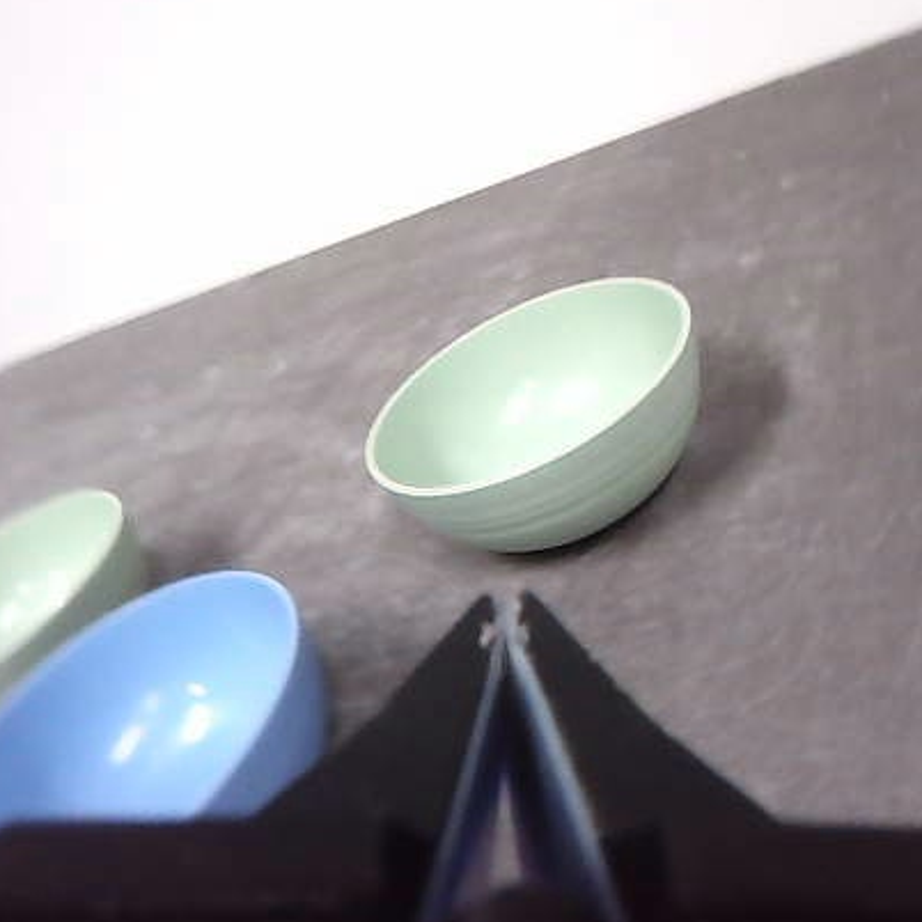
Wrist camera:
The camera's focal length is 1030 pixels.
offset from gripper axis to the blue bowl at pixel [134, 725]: 14 cm to the left, 17 cm down
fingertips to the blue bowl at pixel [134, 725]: 30 cm
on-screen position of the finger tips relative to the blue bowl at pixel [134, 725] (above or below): above
